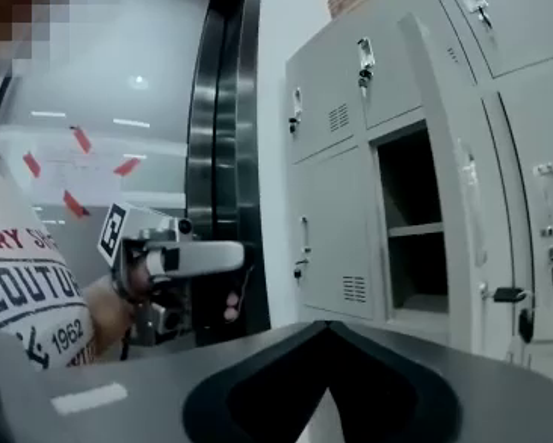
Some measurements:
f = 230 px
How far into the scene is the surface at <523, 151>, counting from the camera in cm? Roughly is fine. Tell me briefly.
About 21 cm from the camera.

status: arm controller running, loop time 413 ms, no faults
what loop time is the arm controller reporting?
it's reporting a loop time of 413 ms.

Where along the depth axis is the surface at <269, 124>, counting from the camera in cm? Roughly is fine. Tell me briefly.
Depth: 77 cm.

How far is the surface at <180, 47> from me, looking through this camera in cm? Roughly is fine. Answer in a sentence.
It's 84 cm away.

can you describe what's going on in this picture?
a row of grey metal lockers fills the right side, with one compartment open and showing a shelf inside. on the left, someone in a white printed shirt is holding a handheld device with a black and white marker on it, near a glass panel with a sheet of paper taped up. dark gripper parts show along the bottom.

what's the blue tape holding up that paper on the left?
the tape around the paper is actually red, not blue.

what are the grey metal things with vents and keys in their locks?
lockers

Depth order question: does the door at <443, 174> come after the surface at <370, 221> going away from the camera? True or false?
false

